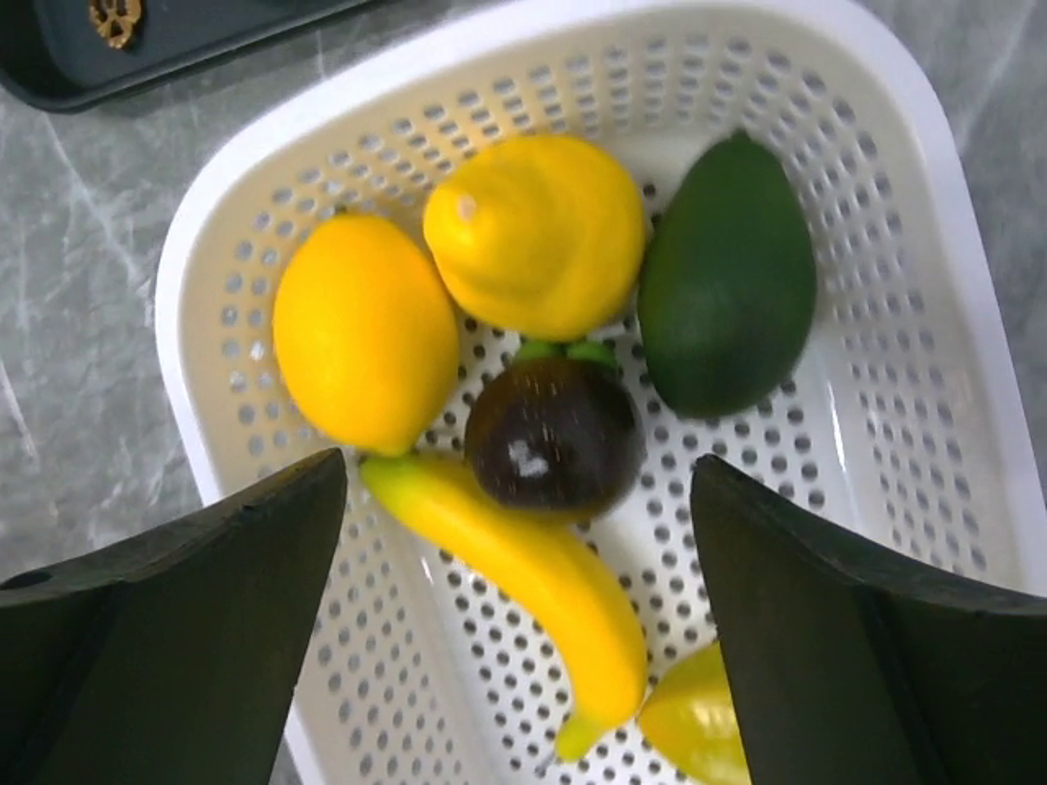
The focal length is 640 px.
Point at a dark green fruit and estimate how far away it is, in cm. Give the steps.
Location: (728, 270)
Edges: (699, 158), (750, 404)
Apparent span = √((750 − 699)² + (404 − 158)²) = 251 px
Real span ≈ 8.6 cm
Distance from the camera = focal length × real span / apparent span = 640 × 8.6 / 251 = 21.9 cm
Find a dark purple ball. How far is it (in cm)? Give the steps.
Location: (552, 432)
Edges: (471, 406), (644, 444)
Apparent span = √((644 − 471)² + (444 − 406)²) = 177 px
Real span ≈ 6.3 cm
Distance from the camera = focal length × real span / apparent span = 640 × 6.3 / 177 = 22.8 cm
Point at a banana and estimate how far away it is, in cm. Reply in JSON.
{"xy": [524, 566], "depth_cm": 24.9}
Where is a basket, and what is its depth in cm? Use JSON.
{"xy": [213, 293], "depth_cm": 21.2}
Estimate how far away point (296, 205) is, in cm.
21.9
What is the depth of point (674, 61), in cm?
19.4
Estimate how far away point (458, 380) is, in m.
0.278
